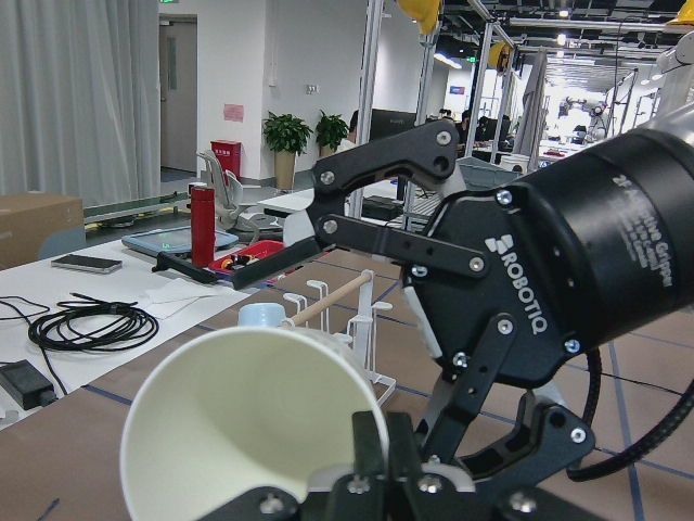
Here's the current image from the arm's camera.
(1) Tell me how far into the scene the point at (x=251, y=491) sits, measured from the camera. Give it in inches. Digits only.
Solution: 4.2
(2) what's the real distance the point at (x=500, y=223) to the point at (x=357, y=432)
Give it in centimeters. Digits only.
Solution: 9.7
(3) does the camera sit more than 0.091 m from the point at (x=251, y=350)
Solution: yes
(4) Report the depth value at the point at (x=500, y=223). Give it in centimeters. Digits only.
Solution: 19.2
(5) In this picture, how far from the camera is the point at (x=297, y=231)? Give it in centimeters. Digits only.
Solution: 19.9
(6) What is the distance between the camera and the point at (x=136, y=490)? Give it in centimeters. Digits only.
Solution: 16.1
